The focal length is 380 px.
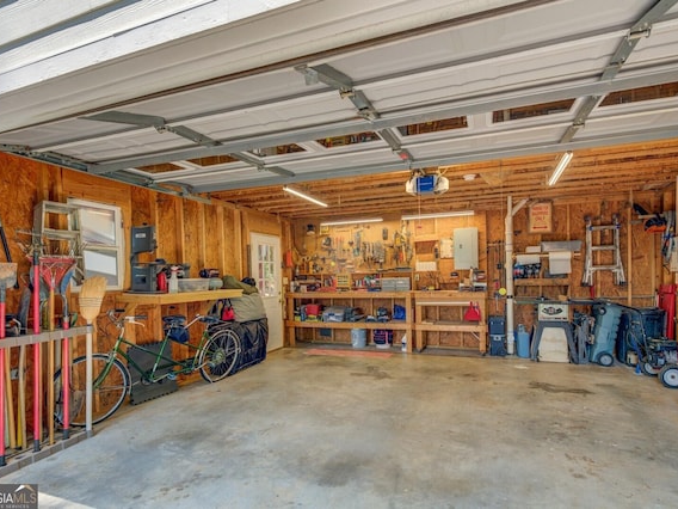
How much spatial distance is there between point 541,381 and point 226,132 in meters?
4.94

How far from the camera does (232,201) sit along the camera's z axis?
651cm

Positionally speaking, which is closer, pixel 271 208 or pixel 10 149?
pixel 10 149

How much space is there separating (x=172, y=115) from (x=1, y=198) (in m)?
2.12

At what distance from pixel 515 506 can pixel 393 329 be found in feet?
16.1

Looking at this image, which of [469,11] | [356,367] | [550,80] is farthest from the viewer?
[356,367]

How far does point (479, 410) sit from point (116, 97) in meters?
4.19

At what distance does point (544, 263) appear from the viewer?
272 inches

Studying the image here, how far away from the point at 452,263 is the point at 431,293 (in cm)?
98

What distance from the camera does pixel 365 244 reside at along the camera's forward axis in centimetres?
798

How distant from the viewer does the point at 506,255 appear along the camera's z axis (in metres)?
6.71

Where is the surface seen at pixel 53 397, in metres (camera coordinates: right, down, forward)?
(-2.58, 1.29, 3.45)

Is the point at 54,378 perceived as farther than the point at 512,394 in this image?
No

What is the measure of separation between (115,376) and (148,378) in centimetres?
36

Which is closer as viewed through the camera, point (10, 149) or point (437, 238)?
point (10, 149)

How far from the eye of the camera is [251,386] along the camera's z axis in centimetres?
510

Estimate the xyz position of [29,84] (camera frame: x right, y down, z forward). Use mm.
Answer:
(-1396, -768, 1723)

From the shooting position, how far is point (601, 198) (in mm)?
6531

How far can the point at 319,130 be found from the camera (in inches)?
115

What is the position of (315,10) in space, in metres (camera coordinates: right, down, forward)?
(-0.07, -0.76, 1.17)

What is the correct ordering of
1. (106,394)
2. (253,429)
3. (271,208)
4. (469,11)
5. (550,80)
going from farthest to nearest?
1. (271,208)
2. (106,394)
3. (253,429)
4. (550,80)
5. (469,11)

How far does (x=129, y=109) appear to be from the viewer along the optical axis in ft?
8.45

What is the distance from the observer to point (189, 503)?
2.53 metres
